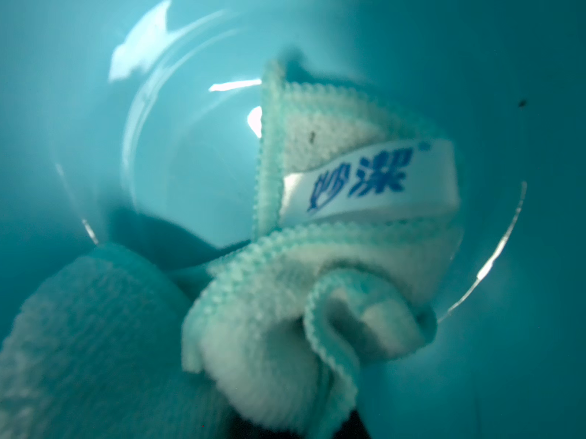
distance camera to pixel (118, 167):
8.5 centimeters.
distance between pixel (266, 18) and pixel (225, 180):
4.6 centimeters.
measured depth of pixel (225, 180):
8.5 centimeters.
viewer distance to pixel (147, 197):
8.9 centimeters.
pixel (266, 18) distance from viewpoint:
6.7 centimeters.
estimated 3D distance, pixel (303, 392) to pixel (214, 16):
9.9 centimeters.
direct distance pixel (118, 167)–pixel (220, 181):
3.4 centimeters.
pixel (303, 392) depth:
6.9 centimeters.
